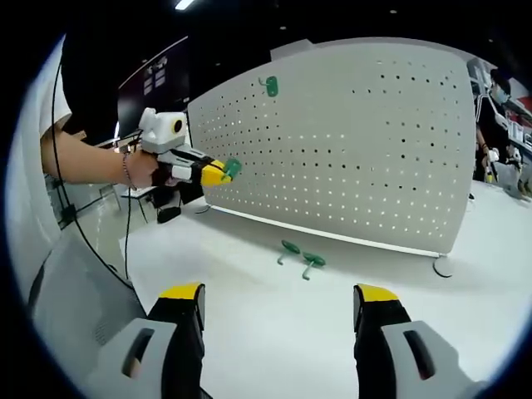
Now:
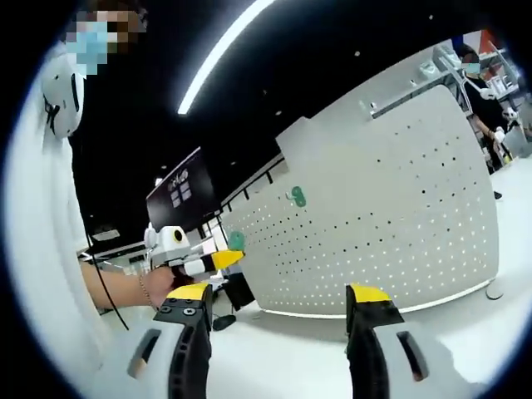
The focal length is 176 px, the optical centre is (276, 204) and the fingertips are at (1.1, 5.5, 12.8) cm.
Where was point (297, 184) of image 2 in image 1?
[274, 75]
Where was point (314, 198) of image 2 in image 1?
[287, 93]
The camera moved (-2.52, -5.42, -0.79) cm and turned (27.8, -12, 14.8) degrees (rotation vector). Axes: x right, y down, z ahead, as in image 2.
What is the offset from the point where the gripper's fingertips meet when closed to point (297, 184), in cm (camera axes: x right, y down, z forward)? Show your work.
Match in image 1: (274, 75)
Lens distortion: too large to triangulate
Depth by eye: about 36.9 cm
Right of the camera = (x - centre x) * depth / focal length = (297 - 276) * 36.9 / 176 = 4.4 cm
Down from the camera = (y - centre y) * depth / focal length = (184 - 204) * 36.9 / 176 = -4.2 cm
Offset = (right, down, depth) - fingertips = (4.4, -4.2, 36.9) - (1.1, 5.5, 12.8) = (3.3, -9.7, 24.1) cm
Between the fingers? no
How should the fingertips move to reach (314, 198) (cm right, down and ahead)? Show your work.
Match in image 1: (287, 93)
Lens distortion: too large to triangulate
Depth by eye: about 34.8 cm
Right of the camera: about 7.7 cm
Down from the camera: about -1.2 cm
Offset = (right, down, depth) - fingertips = (7.7, -1.2, 34.8) - (1.1, 5.5, 12.8) = (6.6, -6.7, 22.0) cm
Between the fingers? no
